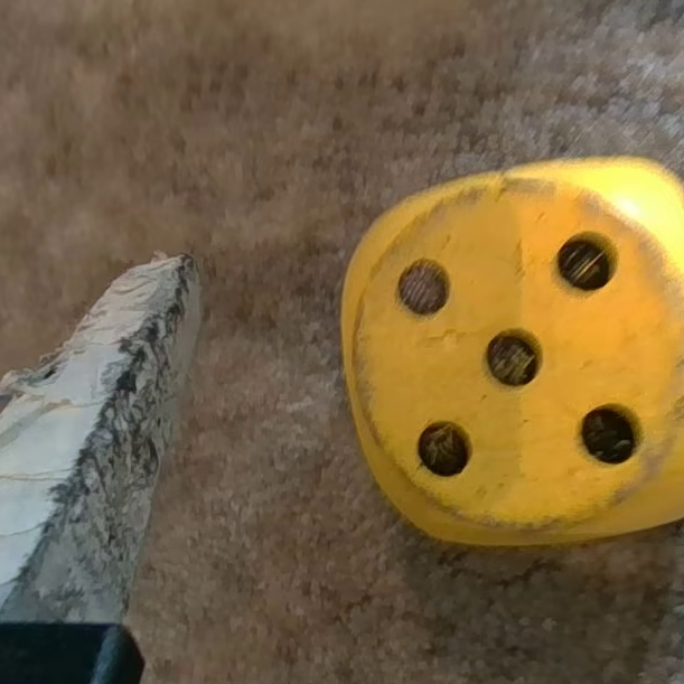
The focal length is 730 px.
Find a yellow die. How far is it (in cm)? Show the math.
Pixel: (533, 358)
Edges: (502, 173), (563, 540)
Span in pixels = √((563 − 502)² + (540 − 173)²) = 372 px
True span ≈ 5.0 cm
Distance from the camera = focal length × true span ÷ span in pixels = 730 × 5.0 ÷ 372 = 9.8 cm
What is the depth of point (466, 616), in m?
0.150
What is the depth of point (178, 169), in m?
0.175
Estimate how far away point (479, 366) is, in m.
0.098
